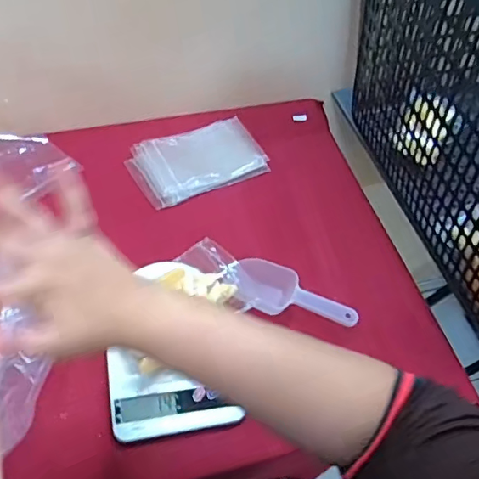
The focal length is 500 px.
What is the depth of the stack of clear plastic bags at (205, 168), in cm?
68.9
